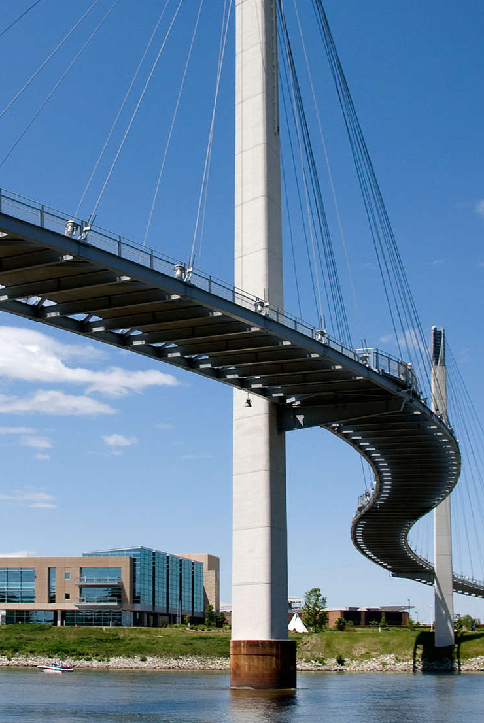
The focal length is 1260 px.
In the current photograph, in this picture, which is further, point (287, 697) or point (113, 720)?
point (287, 697)

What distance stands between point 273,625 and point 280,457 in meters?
7.48

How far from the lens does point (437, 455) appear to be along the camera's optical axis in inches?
3179

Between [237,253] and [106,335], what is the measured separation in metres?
9.81

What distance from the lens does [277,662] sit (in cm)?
5950

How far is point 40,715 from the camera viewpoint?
5270 cm

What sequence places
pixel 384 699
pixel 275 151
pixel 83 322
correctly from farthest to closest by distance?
1. pixel 384 699
2. pixel 275 151
3. pixel 83 322

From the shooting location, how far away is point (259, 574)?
5756 centimetres

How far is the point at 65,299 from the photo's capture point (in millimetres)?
46727

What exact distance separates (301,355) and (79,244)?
15.7 metres

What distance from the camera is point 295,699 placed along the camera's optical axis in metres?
60.6

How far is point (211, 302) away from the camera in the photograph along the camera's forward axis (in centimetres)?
4597

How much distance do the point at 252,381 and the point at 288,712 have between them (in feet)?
46.7

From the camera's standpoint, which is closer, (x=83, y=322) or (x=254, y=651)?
(x=83, y=322)

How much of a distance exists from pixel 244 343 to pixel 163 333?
396 centimetres

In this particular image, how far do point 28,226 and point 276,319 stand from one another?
16.7 metres

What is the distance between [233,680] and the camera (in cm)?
6085

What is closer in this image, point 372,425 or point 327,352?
point 327,352

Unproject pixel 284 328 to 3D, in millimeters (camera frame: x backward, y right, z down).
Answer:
(-50746, 1699, -1365)

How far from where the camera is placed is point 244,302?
5507 cm

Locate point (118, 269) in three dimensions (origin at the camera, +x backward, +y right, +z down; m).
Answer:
(-42.04, -4.17, -3.12)

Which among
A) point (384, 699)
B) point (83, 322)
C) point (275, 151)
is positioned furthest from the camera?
point (384, 699)

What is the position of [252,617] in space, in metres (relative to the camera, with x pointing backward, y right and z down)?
(-58.46, 0.39, 11.44)
